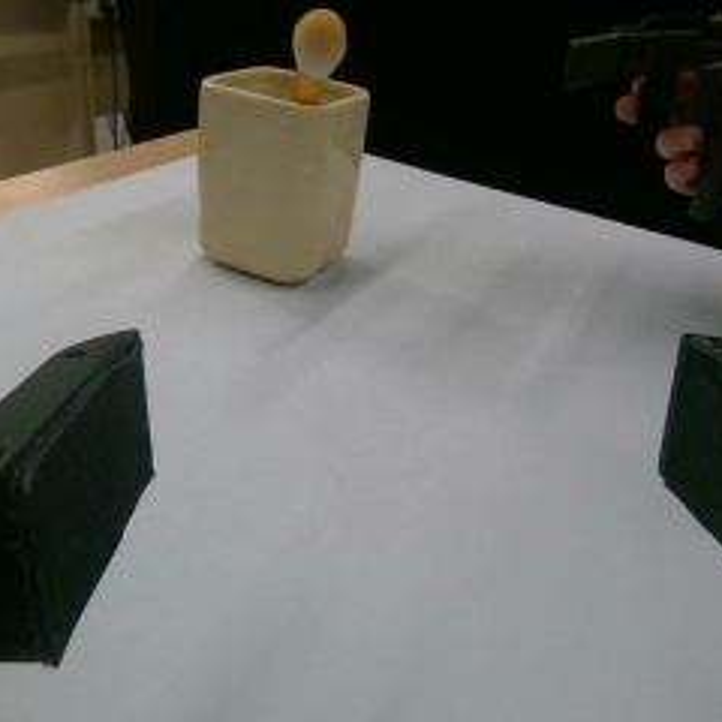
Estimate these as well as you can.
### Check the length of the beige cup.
The longest side of the beige cup is approximately 13 cm.

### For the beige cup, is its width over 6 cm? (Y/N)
Y

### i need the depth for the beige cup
In this image, the depth of the beige cup is roughly 36 cm.

